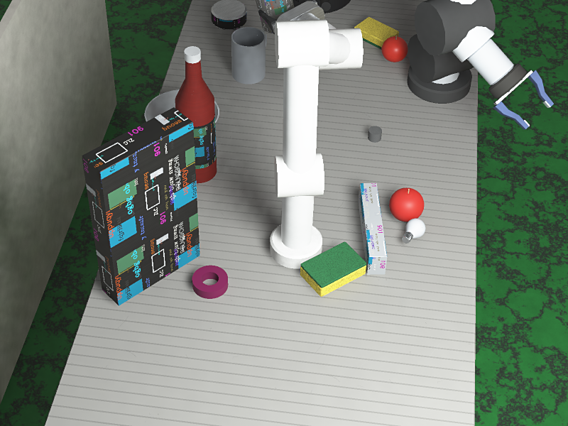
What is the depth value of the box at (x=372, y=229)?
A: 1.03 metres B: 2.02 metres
B
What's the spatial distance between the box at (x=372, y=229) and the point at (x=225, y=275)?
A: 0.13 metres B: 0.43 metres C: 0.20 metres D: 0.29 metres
D
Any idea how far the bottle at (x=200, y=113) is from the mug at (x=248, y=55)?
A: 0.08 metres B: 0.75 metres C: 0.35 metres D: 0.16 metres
C
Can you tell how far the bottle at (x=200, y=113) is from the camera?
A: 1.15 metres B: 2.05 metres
B
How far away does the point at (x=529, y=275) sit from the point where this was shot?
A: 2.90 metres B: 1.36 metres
A
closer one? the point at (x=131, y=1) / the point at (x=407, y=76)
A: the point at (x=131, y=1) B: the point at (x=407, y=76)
B
